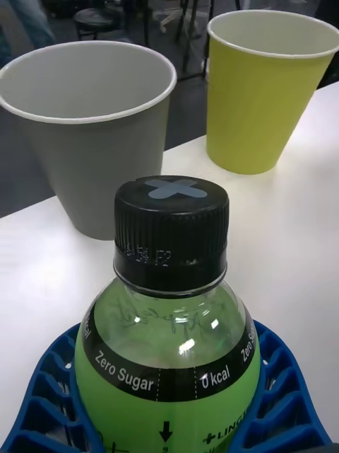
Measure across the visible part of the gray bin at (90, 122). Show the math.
Physical size ~ 18.5 cm
Edges: (41, 163), (175, 81)
Size in pixels = sqrt((175 - 41)**2 + (163 - 81)**2) = 157 px
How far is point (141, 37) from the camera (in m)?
3.051
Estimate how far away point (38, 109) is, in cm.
38.5
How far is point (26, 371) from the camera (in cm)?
33.4
